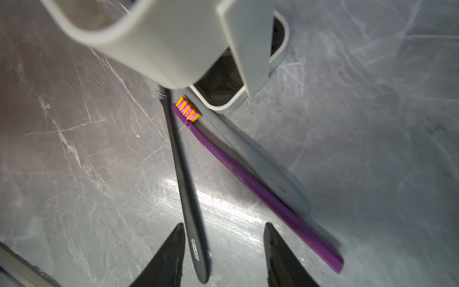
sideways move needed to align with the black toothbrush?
Left: 33 millimeters.
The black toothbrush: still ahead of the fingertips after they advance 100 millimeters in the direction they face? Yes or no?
No.
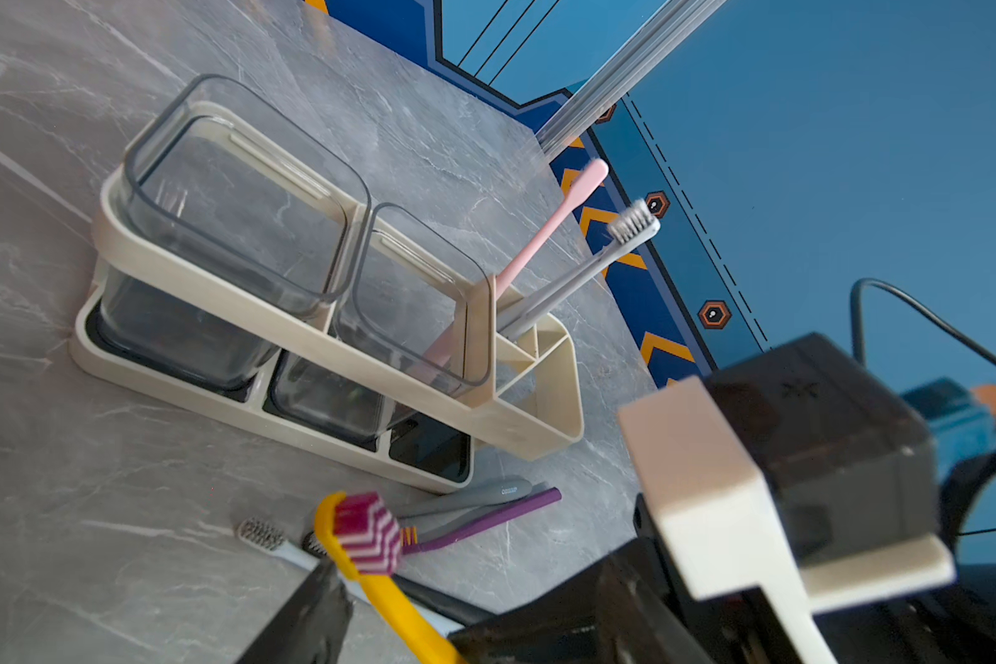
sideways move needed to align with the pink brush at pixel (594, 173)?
Right: 59 millimeters.
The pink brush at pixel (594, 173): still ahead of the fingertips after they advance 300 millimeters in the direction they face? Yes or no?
No.
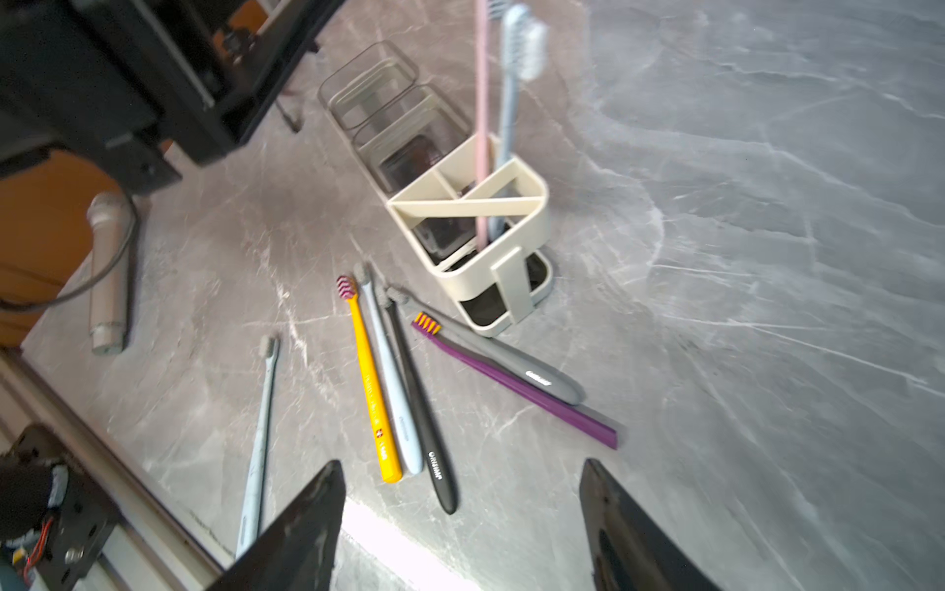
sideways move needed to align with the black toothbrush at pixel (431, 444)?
Left: 25 millimeters.
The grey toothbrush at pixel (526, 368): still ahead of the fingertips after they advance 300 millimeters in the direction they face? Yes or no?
No.
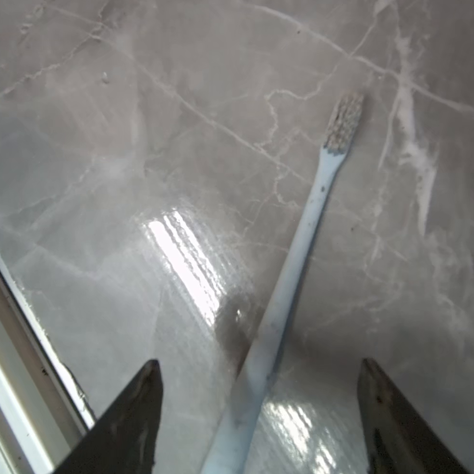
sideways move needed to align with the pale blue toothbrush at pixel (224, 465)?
Left: 14 millimeters.
